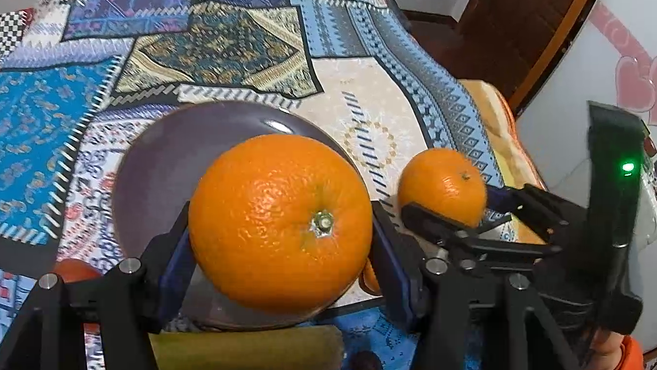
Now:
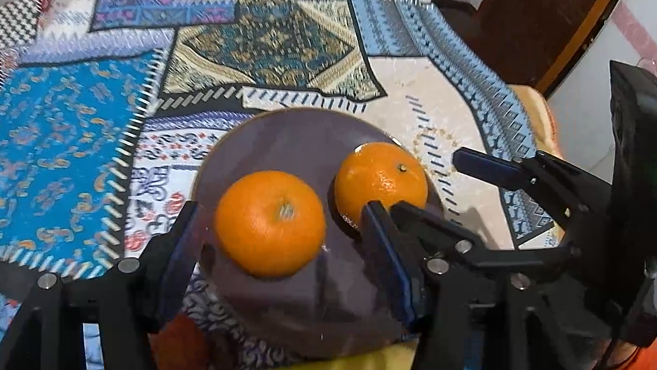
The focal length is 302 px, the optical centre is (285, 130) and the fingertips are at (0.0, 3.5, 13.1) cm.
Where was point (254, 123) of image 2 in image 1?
[182, 113]
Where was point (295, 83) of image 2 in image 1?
[231, 81]
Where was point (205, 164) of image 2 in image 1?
[131, 147]
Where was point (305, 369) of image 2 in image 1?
[196, 338]
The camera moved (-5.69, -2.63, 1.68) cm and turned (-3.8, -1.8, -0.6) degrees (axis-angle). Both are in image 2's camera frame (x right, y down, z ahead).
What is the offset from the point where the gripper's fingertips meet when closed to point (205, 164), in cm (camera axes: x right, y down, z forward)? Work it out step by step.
Match in image 1: (131, 147)
Lens distortion: too large to triangulate
Depth ~ 19.9 cm
Right of the camera = (x - centre x) * depth / focal length = (205 - 285) * 19.9 / 302 = -5.3 cm
Down from the camera = (y - centre y) * depth / focal length = (164 - 130) * 19.9 / 302 = 2.2 cm
Offset = (right, down, depth) - fingertips = (-5.3, 2.2, 19.9) - (0.0, 3.5, 13.1) = (-5.3, -1.3, 6.8) cm
Would closing now pinch that exact spot? no
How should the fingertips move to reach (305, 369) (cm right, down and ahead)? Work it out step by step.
Match in image 1: (196, 338)
Lens distortion: too large to triangulate
Depth ~ 12.6 cm
Right of the camera ~ 1.1 cm
Down from the camera ~ 13.1 cm
Offset = (right, down, depth) - fingertips = (1.1, 13.1, 12.6) - (0.0, 3.5, 13.1) = (1.1, 9.6, -0.5) cm
Would closing now pinch that exact spot? no
